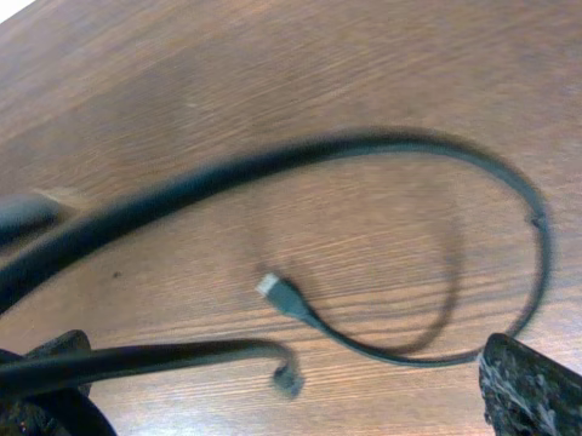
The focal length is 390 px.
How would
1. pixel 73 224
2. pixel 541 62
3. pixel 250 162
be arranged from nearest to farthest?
pixel 541 62 → pixel 250 162 → pixel 73 224

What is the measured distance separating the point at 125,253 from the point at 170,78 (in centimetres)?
16.7

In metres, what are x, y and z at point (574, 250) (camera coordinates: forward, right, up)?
(0.237, 0.171, -0.019)

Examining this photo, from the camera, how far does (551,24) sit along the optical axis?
25.1cm

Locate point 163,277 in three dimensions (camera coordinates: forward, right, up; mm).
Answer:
(343, -112, -52)

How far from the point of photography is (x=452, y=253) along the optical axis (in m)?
0.261

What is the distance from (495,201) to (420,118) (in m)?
0.076

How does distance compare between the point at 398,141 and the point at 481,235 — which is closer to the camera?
the point at 481,235

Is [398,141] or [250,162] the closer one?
[398,141]

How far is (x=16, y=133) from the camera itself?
43.1cm

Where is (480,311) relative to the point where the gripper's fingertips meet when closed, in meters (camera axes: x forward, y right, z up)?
(0.157, 0.122, -0.026)

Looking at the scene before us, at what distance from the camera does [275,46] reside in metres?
0.321

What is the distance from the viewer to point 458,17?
271 millimetres

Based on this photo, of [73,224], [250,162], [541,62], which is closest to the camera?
[541,62]

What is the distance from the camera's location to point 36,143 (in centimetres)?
41.7

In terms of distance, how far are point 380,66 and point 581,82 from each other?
126mm

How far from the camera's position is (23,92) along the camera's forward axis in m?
0.432

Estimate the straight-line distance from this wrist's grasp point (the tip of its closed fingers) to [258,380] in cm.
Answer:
22.9

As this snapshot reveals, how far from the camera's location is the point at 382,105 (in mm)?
286

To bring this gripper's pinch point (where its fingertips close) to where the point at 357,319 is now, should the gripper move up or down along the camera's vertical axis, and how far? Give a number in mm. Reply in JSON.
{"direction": "down", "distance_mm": 37}

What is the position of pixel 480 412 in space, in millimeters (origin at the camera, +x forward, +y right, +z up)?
(248, 119, -123)

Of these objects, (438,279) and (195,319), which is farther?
(195,319)

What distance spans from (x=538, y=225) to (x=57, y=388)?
262 millimetres

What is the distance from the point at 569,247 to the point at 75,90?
45.0 centimetres

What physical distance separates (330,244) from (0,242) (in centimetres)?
37.4

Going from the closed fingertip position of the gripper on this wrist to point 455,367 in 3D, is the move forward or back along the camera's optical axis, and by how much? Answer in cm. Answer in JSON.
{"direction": "forward", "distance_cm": 16.0}

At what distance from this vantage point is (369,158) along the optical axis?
0.286m
